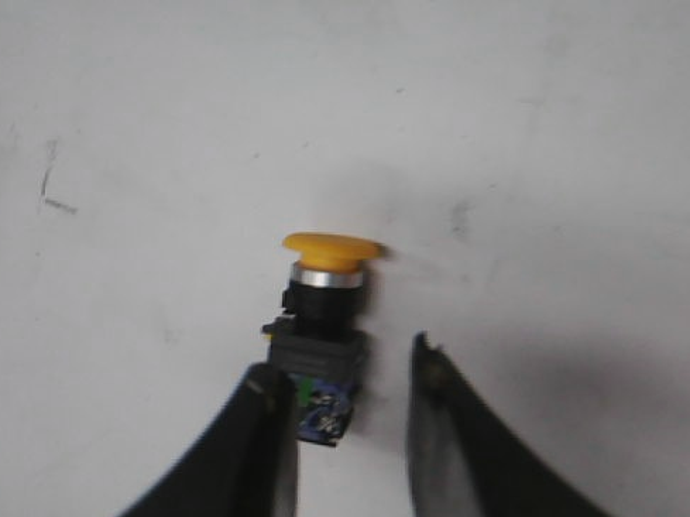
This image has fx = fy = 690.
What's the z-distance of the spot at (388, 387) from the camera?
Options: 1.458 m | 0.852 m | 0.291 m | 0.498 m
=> 0.291 m
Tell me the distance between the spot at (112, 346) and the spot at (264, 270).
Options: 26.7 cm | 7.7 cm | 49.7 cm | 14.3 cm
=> 7.7 cm
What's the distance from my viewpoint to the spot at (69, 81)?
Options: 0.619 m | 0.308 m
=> 0.308 m
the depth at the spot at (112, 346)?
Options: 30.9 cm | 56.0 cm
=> 30.9 cm
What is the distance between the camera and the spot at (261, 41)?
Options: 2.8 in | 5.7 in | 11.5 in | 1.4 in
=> 11.5 in
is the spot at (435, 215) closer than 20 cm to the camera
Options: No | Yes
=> No
